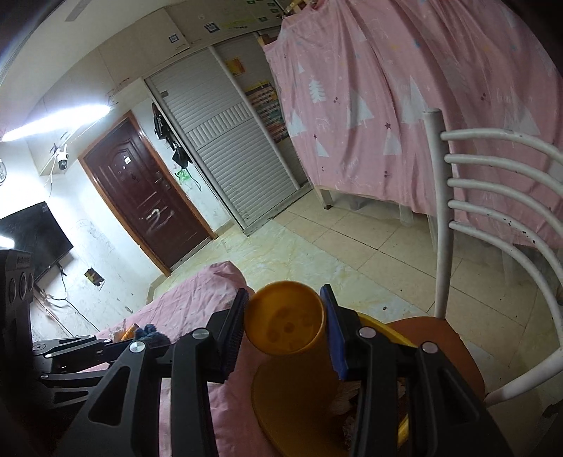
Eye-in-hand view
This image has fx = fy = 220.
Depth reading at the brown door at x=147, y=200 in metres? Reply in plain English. 2.25 m, roughly.
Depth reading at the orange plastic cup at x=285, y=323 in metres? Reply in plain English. 0.11 m, roughly.
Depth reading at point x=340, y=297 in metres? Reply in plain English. 1.12 m, roughly.
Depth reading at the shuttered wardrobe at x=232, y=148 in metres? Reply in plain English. 1.92 m, roughly.
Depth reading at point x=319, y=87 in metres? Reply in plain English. 1.08 m, roughly.
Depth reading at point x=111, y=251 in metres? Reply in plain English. 2.01 m, roughly.
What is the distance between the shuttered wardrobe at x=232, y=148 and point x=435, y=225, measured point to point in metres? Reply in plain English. I'd say 1.82 m.
